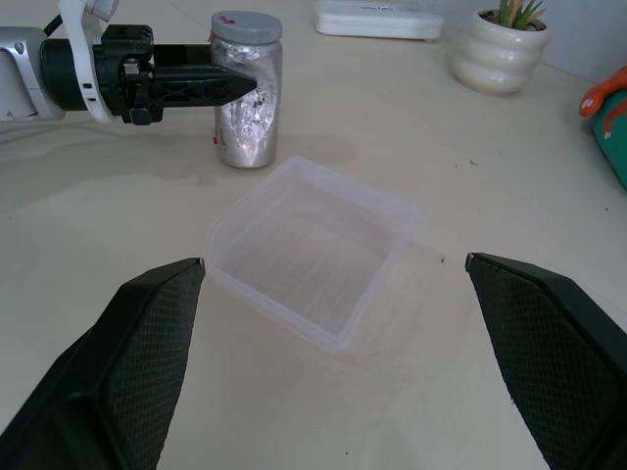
Need depth of the jar from the camera. Measure in m. Reply in plain English.
The jar appears at a camera distance of 0.278 meters.
Determine whether the box is narrower than 0.2 meters. Yes or no?
yes
Let me check the distance from the jar to the box. Measure in m. Reply in plain English.
A string stretched from the jar to the box would measure 0.119 meters.
What's the distance from my viewpoint to the box? Measure in m. Reply in plain English.
Looking through the camera, the box is about 0.274 meters away.
